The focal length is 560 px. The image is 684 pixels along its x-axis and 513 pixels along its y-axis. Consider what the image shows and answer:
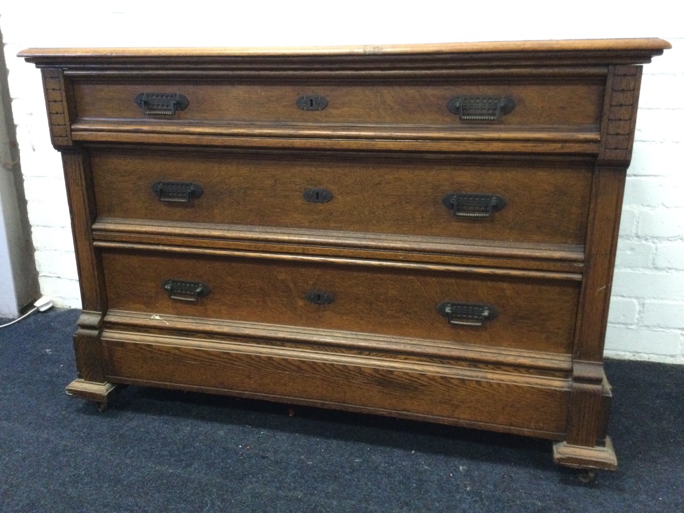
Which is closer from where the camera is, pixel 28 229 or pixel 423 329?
pixel 423 329

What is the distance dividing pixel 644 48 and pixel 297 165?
732 millimetres

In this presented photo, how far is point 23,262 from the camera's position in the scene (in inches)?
85.8

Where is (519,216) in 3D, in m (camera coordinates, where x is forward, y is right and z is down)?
(1.21, 0.39, -0.09)

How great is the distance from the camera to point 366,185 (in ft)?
4.16

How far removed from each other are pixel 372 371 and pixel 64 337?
1.26m

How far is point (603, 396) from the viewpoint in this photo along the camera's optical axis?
1.23 m

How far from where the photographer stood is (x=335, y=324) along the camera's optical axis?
1374mm

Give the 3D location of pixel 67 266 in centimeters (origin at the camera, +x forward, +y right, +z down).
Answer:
(219, -108, 4)

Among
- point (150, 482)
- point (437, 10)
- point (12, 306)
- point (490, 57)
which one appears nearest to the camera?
point (490, 57)

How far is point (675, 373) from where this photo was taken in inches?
69.2

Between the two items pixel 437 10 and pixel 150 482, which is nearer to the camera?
pixel 150 482

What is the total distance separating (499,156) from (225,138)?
2.02ft

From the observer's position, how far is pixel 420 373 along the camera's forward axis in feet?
4.33

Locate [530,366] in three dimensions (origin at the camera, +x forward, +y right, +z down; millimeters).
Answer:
(1267, 430, 250)

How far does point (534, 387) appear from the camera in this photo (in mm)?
1264

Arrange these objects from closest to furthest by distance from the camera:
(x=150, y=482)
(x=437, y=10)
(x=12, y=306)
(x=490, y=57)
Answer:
1. (x=490, y=57)
2. (x=150, y=482)
3. (x=437, y=10)
4. (x=12, y=306)

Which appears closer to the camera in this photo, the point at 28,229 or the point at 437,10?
the point at 437,10

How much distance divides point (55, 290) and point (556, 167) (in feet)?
6.37

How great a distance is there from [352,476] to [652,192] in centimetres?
122

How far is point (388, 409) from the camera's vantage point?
1.37 meters

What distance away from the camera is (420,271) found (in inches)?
50.6

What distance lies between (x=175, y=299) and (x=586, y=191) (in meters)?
1.02
